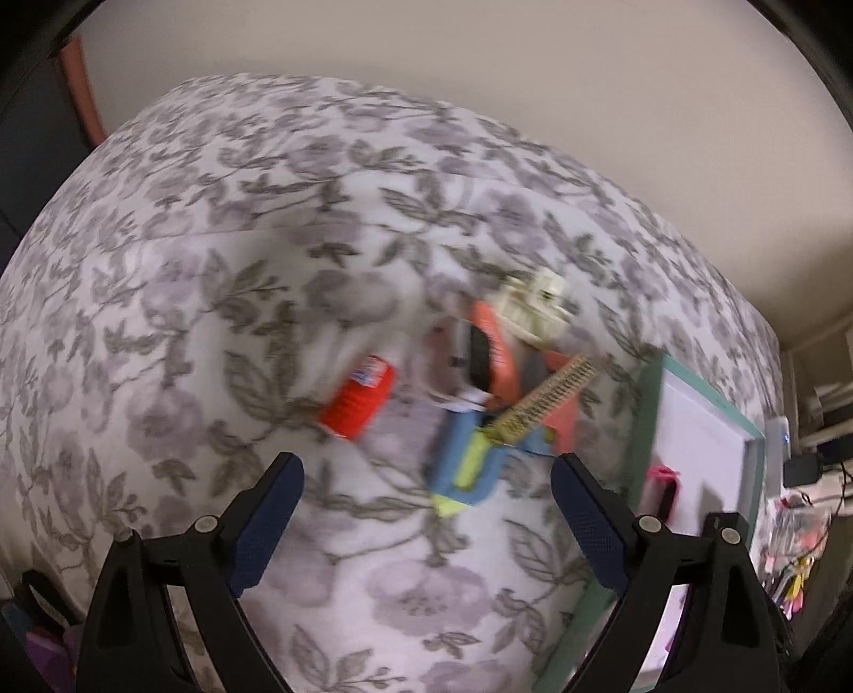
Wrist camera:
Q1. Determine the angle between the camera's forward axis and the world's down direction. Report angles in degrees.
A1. about 23 deg

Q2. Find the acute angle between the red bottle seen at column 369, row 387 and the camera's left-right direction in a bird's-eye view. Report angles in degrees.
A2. about 56 deg

